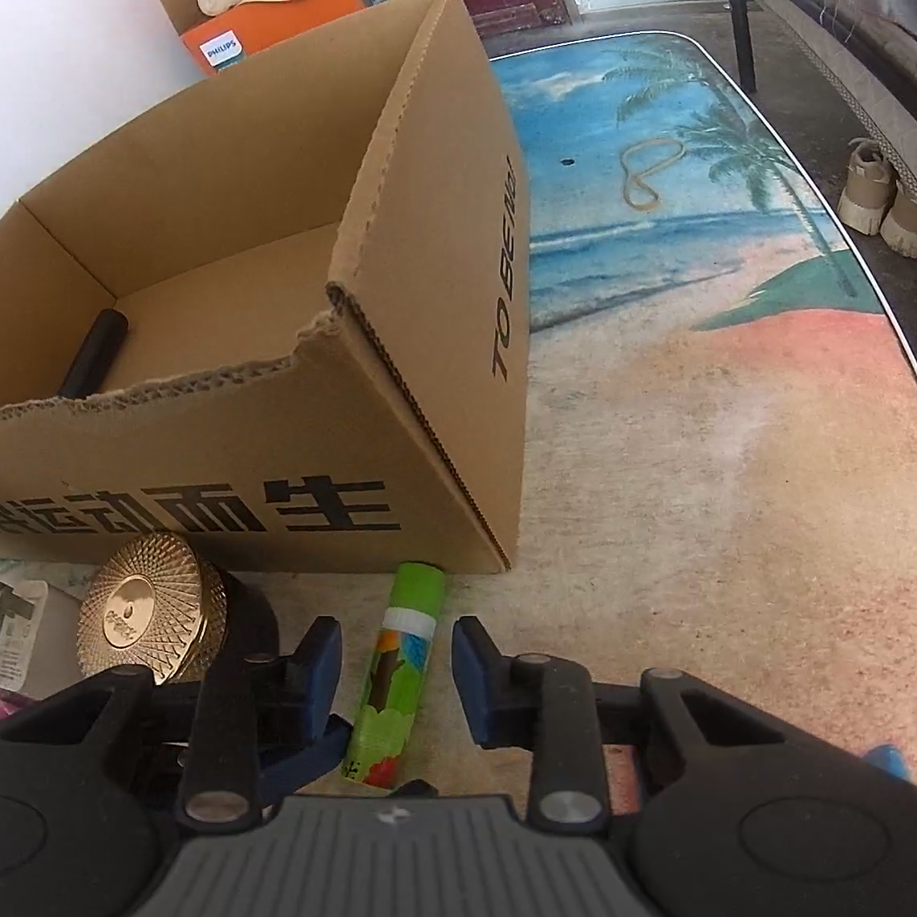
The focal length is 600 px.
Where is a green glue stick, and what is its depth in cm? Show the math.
Pixel: (393, 683)
Edges: (367, 666), (422, 681)
Span in the image = sqrt((422 - 367)**2 + (681 - 666)**2) = 57 px
Physical span ~ 1.6 cm
Distance from the camera = focal length * physical span / span in the image = 600 * 1.6 / 57 = 16.8 cm
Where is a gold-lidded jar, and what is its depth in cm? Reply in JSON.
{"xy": [144, 609], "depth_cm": 16.7}
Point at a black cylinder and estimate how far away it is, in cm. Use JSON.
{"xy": [95, 353], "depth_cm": 33.0}
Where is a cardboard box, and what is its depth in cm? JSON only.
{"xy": [224, 448], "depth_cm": 12.4}
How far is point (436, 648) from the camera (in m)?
0.17
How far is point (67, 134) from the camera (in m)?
0.86
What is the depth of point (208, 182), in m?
0.30
